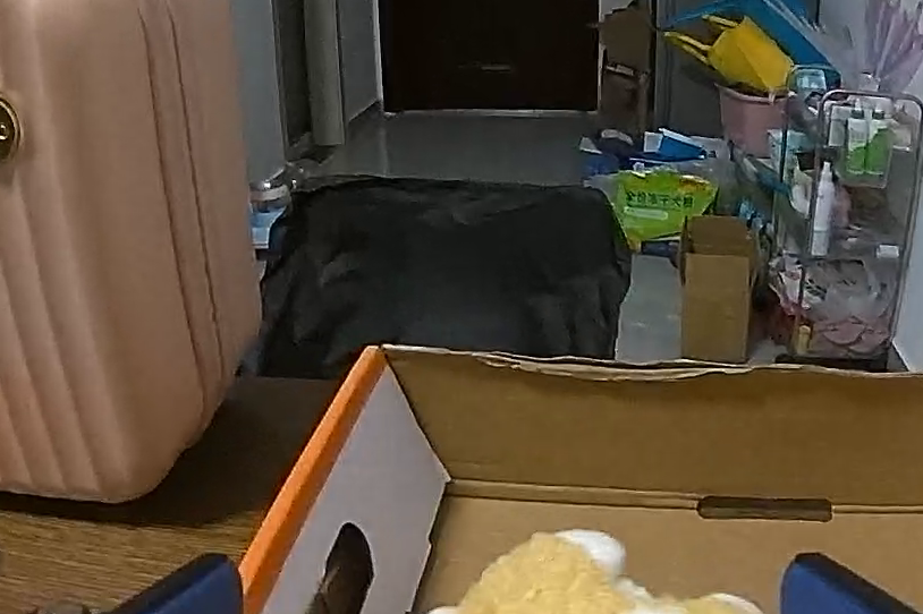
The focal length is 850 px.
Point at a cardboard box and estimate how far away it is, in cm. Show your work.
Position in the image: (717, 244)
Opposite edges: (683, 290), (752, 290)
Span in pixels = 752 − 683 = 69 px
Physical span ≈ 16.5 cm
Distance = focal length × physical span ÷ span in pixels = 850 × 16.5 ÷ 69 = 203.3 cm
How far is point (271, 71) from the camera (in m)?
3.151
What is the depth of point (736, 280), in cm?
193.7
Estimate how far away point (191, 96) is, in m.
0.322
